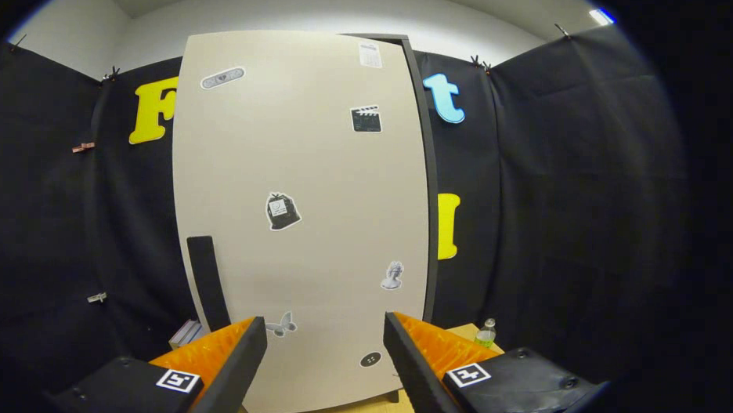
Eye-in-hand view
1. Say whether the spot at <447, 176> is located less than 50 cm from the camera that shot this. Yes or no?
No.
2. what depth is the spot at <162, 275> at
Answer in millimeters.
653 mm.
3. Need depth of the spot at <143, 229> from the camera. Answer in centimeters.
62.9 cm.
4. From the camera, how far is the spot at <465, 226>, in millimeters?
1178 mm.
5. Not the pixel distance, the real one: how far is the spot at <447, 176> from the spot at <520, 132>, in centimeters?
48.8 cm.
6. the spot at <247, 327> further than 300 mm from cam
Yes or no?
No.
